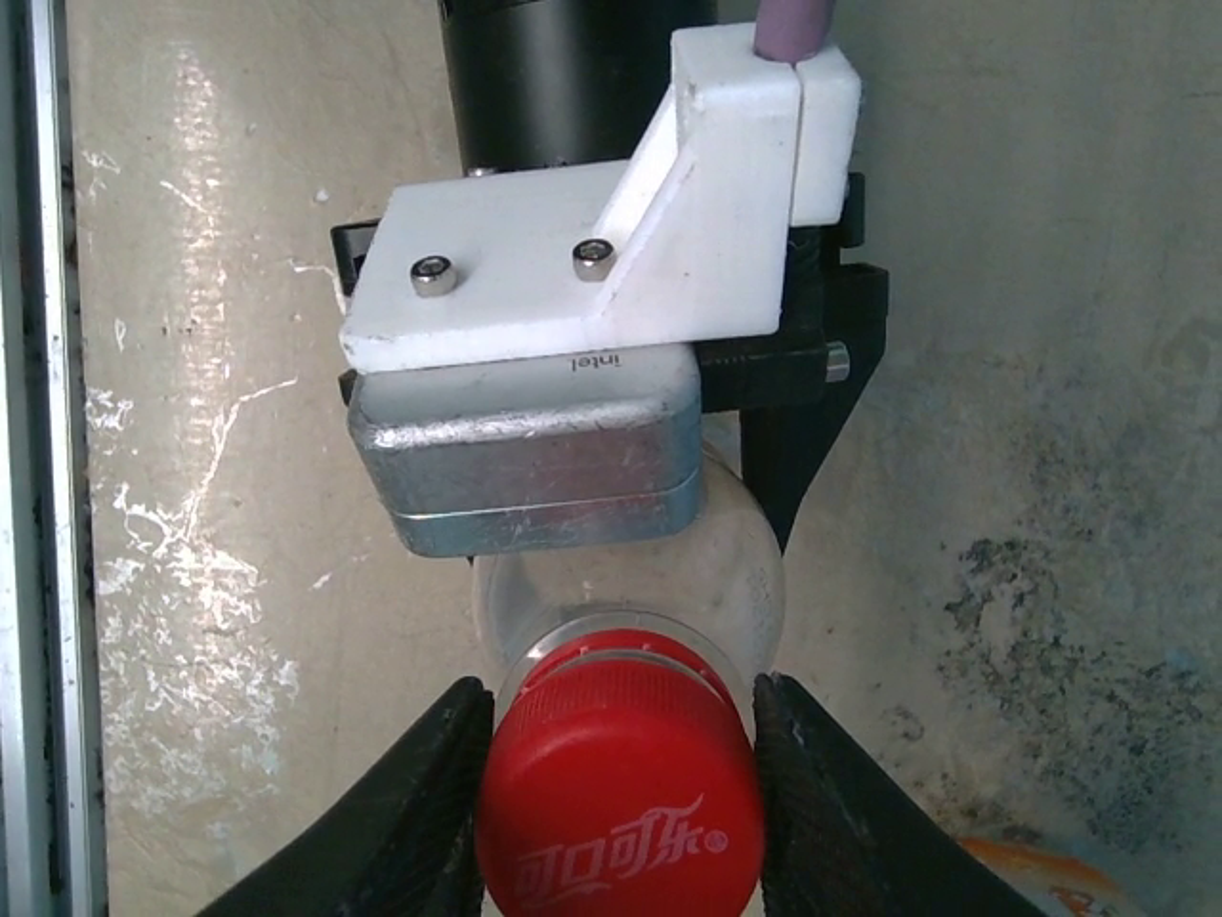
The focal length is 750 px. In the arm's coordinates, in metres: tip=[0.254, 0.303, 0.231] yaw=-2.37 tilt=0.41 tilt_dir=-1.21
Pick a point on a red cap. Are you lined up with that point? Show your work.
Red cap: pixel (621, 805)
Spot straight below the gripper: (622, 709)
Error right in the picture ≈ -0.004 m
Error up in the picture ≈ -0.002 m
Picture right, in the arm's axes = (cos(yaw), sin(yaw)) = (cos(-2.37), sin(-2.37)) = (-0.717, -0.697)
Picture up, in the arm's axes = (-sin(yaw), cos(yaw)) = (0.697, -0.717)
Move = error right · picture right + error up · picture up = -0.004 · (-0.717, -0.697) + (-0.002) · (0.697, -0.717) = (0.001, 0.004) m
New position = tip + move = (0.254, 0.303) + (0.001, 0.004) = (0.255, 0.307) m
Distance to move = √(0.001² + 0.004²) = 0.004 m
Lined up (within 0.02 m)? 0.004 < 0.02, so yes
